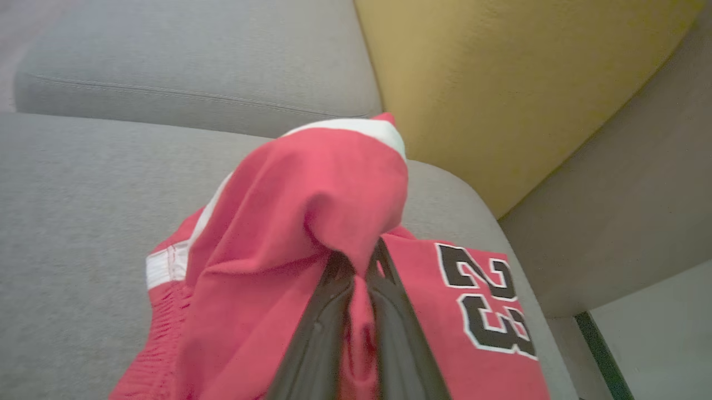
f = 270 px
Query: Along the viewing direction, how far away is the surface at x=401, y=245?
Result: Looks like 21.6 centimeters.
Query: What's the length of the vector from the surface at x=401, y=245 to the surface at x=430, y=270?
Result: Best guess: 2.9 centimeters.
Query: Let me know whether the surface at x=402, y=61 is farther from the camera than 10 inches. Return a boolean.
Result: true
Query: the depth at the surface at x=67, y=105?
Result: That's 34.7 centimeters.
